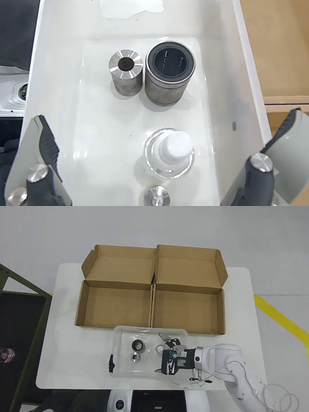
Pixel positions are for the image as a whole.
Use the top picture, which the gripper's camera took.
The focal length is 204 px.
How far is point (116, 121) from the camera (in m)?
0.258
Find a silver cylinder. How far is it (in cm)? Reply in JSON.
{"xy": [124, 71], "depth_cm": 22.6}
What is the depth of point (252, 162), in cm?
8.3
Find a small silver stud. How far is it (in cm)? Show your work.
Location: (155, 199)
Endpoints: (144, 204), (168, 194)
Size in the image = √((168 − 144)² + (204 − 194)²) = 26 px
Real size ≈ 2.5 cm
Depth = focal length × real size ÷ size in the image = 204 × 2.5 ÷ 26 = 19.6 cm
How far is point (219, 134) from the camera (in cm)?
24.6
